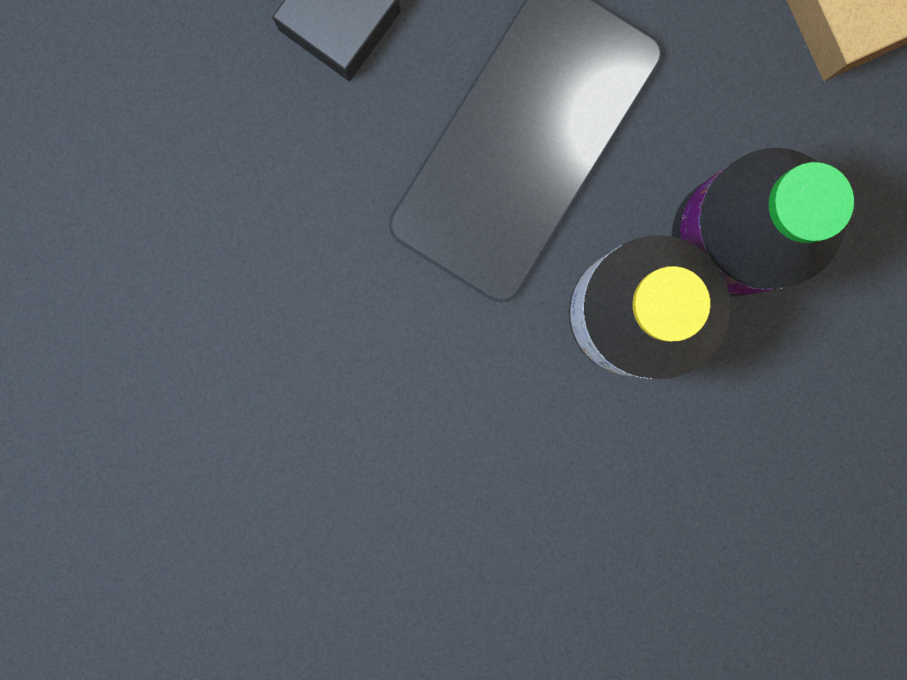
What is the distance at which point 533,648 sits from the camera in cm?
100.8

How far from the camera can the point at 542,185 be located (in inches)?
39.43

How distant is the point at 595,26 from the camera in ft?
3.29

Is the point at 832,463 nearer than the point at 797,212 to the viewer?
No

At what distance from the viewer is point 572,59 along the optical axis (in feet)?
3.29

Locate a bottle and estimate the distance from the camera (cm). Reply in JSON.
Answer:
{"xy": [768, 219], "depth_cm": 80.4}

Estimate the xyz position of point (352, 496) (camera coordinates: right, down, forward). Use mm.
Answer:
(-50, 77, 1009)

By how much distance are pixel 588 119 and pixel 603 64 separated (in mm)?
28

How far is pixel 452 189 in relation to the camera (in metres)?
1.00

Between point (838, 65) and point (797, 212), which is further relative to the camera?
point (838, 65)

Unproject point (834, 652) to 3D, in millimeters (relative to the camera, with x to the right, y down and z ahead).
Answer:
(189, 155, 1008)

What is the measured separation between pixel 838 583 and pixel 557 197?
236 millimetres

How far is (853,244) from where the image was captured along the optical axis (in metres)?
1.01

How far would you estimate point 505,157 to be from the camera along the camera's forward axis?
3.286 feet

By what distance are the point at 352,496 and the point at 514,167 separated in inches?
7.13

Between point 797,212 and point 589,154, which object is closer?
point 797,212

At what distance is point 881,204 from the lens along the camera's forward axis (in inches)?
39.75

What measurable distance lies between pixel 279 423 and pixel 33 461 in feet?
0.41
